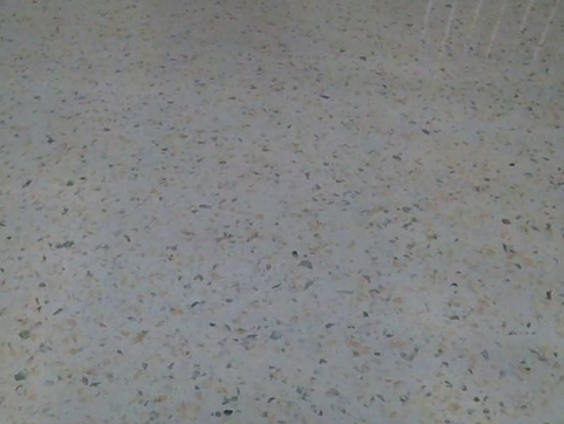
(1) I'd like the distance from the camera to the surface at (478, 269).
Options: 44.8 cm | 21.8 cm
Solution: 21.8 cm
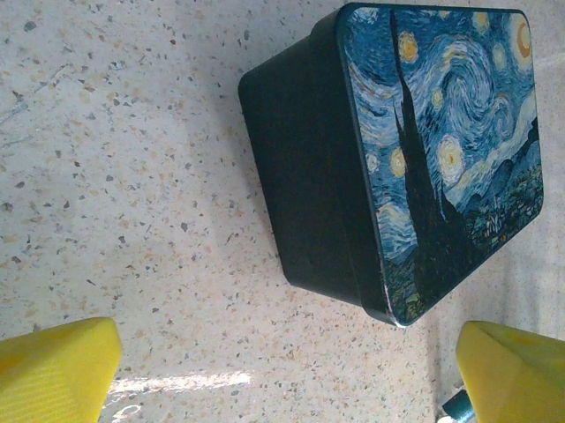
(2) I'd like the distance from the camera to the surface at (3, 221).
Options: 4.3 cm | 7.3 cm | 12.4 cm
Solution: 12.4 cm
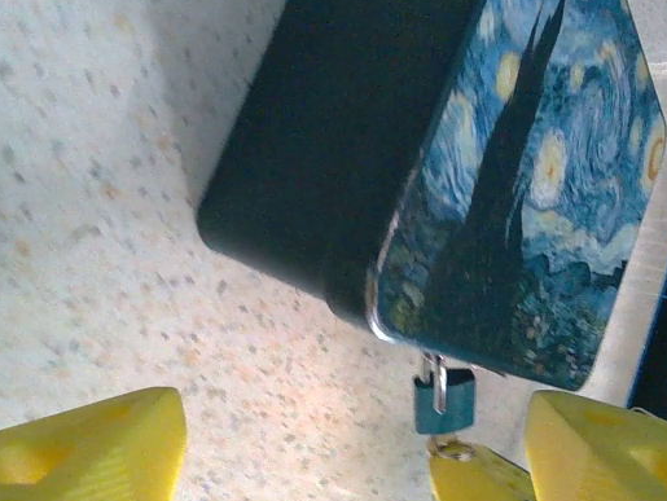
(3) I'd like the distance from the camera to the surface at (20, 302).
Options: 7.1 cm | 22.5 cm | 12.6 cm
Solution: 12.6 cm
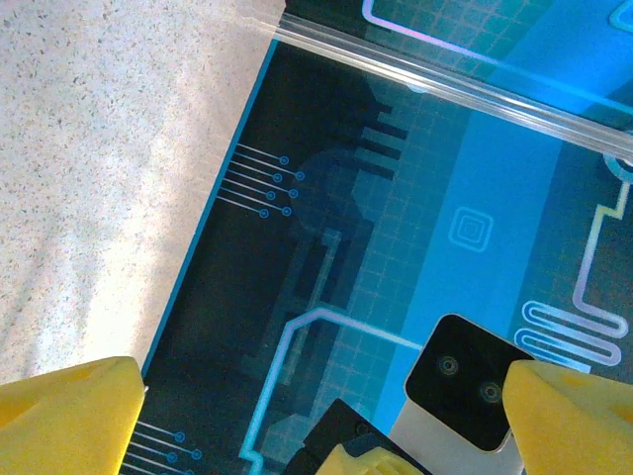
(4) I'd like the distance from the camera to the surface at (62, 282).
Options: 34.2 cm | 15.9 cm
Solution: 34.2 cm
